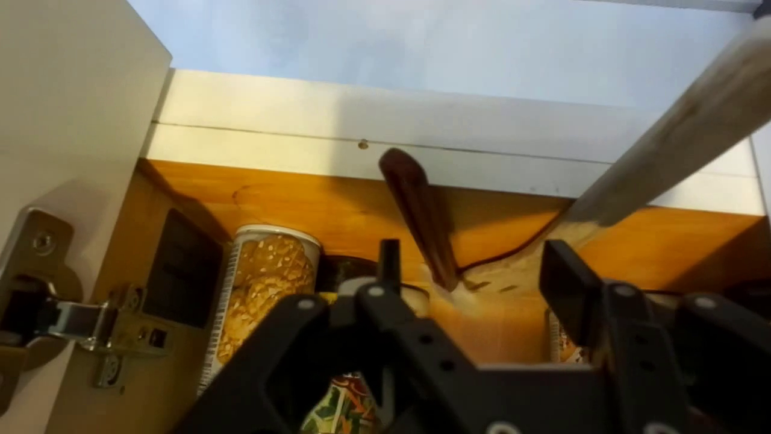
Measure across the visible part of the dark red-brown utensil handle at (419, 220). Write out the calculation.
Actual span ≈ 1.7 cm
Edges: (407, 226), (440, 210)
Span in the image = √((440 − 407)² + (226 − 210)²) = 37 px
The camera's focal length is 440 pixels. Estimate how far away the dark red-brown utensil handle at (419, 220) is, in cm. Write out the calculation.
Distance = focal length × actual span / span in the image = 440 × 1.7 / 37 = 20.2 cm
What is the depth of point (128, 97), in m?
0.175
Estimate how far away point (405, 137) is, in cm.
19.2
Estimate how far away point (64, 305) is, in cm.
14.8
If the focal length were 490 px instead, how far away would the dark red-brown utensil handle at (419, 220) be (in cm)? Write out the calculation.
Distance = focal length × actual span / span in the image = 490 × 1.7 / 37 = 22.5 cm
